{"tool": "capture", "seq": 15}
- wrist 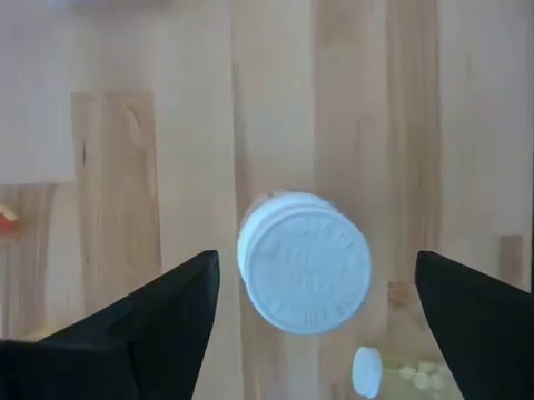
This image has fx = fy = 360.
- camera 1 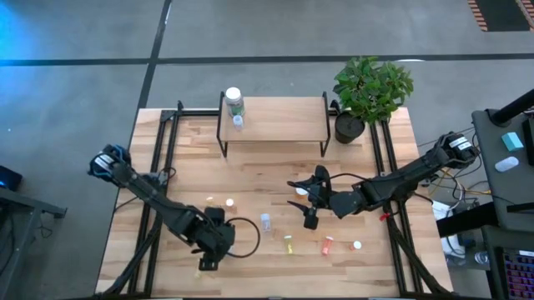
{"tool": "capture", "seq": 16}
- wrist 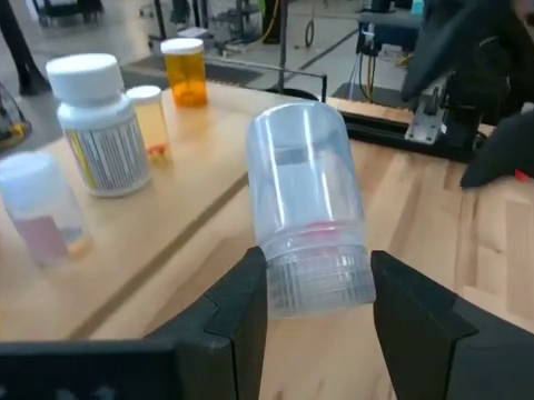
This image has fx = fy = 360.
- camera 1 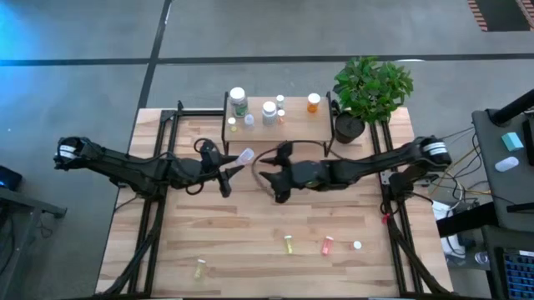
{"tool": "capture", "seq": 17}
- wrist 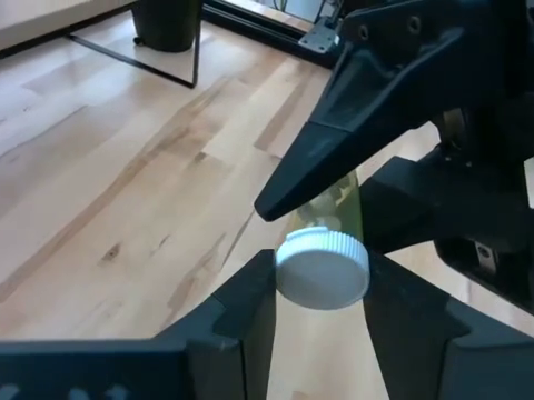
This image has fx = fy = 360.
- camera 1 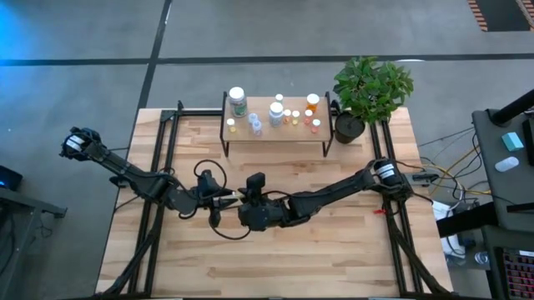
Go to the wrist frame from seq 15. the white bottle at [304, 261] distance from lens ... 12 cm
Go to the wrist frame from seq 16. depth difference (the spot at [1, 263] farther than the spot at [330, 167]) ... 12 cm
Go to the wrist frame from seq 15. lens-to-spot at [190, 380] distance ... 8 cm
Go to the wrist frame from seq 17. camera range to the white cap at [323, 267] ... 9 cm
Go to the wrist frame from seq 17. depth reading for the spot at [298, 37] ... 65 cm
